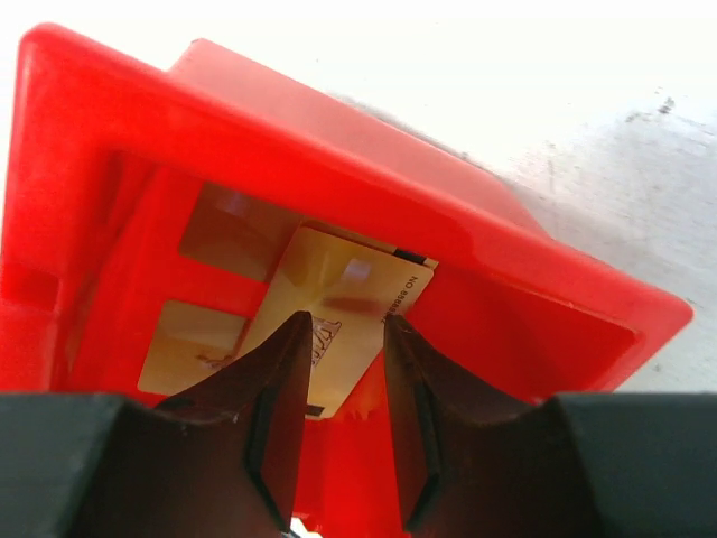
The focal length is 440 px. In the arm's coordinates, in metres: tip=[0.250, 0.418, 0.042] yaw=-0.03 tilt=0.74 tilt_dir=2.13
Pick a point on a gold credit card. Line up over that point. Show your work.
Gold credit card: pixel (350, 283)
Going straight down, the gripper lands at: (364, 310)
Offset right in the image ≈ -0.003 m
Offset up in the image ≈ 0.011 m
Image right, in the arm's axes = (cos(yaw), sin(yaw)) = (cos(-0.03), sin(-0.03)) = (1.000, -0.030)
Image up, in the arm's axes = (-sin(yaw), cos(yaw)) = (0.030, 1.000)
Move = offset right × image right + offset up × image up = -0.003 × (1.000, -0.030) + 0.011 × (0.030, 1.000) = (-0.003, 0.011) m
Goal = tip + move = (0.250, 0.418) + (-0.003, 0.011) = (0.247, 0.429) m
Distance to move = √((-0.003)² + 0.011²) = 0.011 m
Lined up before the move (within 0.02 m)? 0.011 < 0.02, so yes
